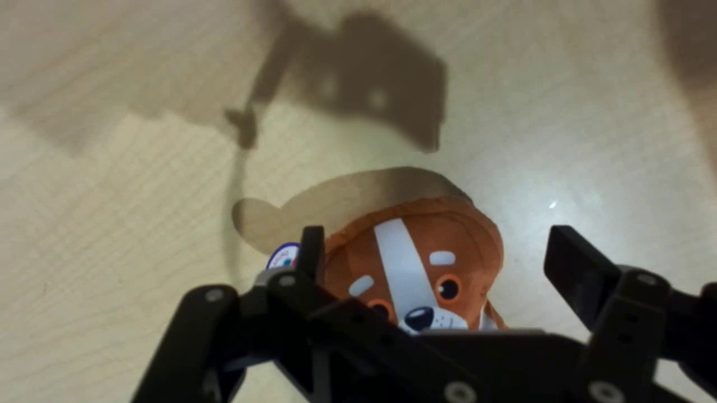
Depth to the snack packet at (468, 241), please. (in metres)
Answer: around 0.199 metres
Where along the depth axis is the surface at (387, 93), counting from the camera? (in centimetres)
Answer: around 21.5 centimetres
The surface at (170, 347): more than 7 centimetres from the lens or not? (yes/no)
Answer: yes
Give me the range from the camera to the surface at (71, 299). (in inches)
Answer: around 10.1 inches
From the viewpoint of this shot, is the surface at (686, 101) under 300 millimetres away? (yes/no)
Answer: yes
